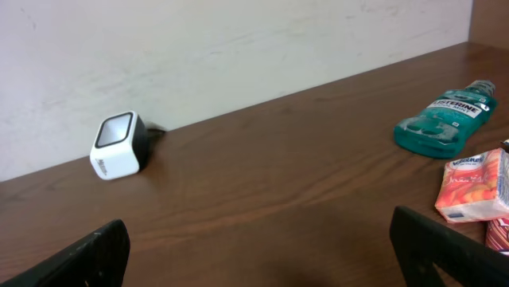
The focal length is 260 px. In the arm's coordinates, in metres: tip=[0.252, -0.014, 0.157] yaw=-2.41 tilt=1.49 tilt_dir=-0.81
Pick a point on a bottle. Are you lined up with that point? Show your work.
Bottle: pixel (445, 119)
Spot straight below the gripper: below the picture
Gap right in the picture ≈ 0.220 m
Gap up in the picture ≈ 0.233 m
Picture right, in the arm's axes = (cos(yaw), sin(yaw)) = (cos(-2.41), sin(-2.41)) = (-0.744, -0.668)
Picture up, in the arm's axes = (-sin(yaw), cos(yaw)) = (0.668, -0.744)
Move = gap right × picture right + gap up × picture up = 0.220 × (-0.744, -0.668) + 0.233 × (0.668, -0.744) = (-0.008, -0.320) m
Goal = tip + move = (0.252, -0.014) + (-0.008, -0.320) = (0.244, -0.334) m
Length of the move = √((-0.008)² + (-0.320)²) = 0.320 m
Lined up (within 0.02 m)? 0.320 ≥ 0.02, so no
